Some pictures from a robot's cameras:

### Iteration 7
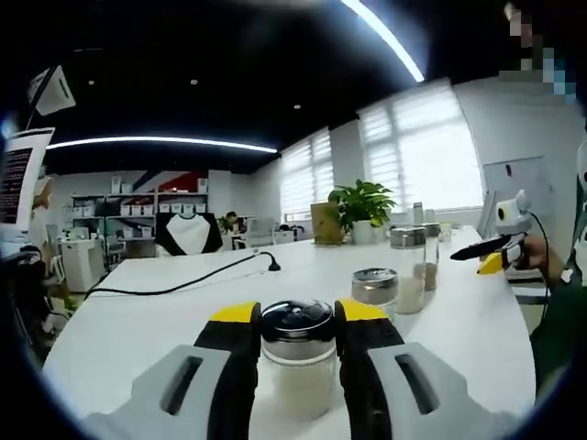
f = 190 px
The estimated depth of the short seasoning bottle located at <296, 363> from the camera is 0.08 m.
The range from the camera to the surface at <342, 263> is 0.59 m.
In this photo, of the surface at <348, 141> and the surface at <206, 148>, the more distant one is the surface at <206, 148>.

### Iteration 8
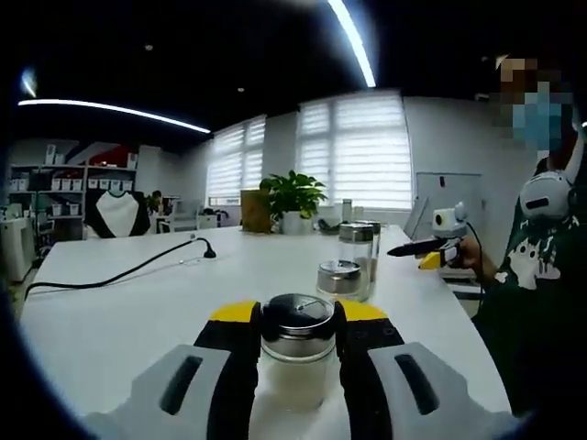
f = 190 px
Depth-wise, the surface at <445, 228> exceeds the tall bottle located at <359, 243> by 0.06 m.

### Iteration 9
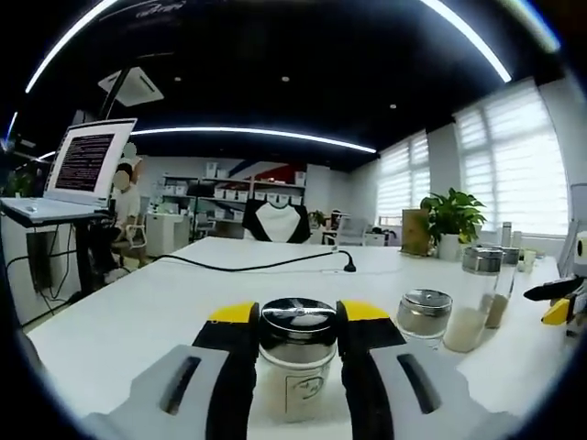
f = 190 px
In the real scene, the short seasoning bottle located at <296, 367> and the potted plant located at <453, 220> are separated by 0.97 m, point to point.
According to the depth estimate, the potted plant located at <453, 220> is 0.71 m from the camera.

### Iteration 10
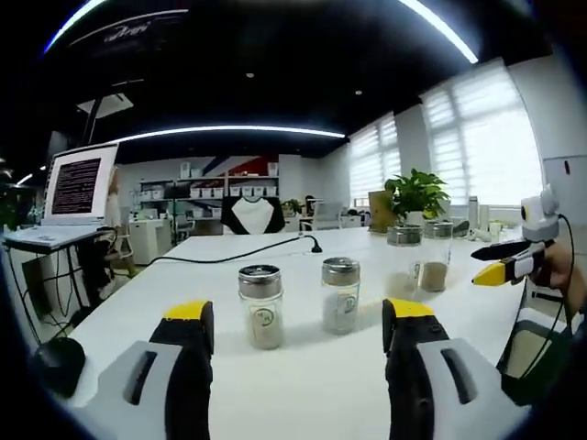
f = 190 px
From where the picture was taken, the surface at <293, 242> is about 0.84 m away.
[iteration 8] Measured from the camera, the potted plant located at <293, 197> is 1.04 m away.
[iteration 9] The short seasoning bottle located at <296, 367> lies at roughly 0.08 m from the camera.
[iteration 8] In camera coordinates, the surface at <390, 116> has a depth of 2.14 m.
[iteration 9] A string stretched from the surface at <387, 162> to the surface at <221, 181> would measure 4.09 m.
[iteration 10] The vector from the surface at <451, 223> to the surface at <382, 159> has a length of 3.45 m.
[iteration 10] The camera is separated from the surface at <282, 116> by 3.35 m.
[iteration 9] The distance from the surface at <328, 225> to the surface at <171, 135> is 4.23 m.
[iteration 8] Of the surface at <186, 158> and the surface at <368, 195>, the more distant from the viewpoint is the surface at <186, 158>.
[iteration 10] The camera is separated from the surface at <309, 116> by 3.40 m.
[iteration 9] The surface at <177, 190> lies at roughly 4.37 m from the camera.
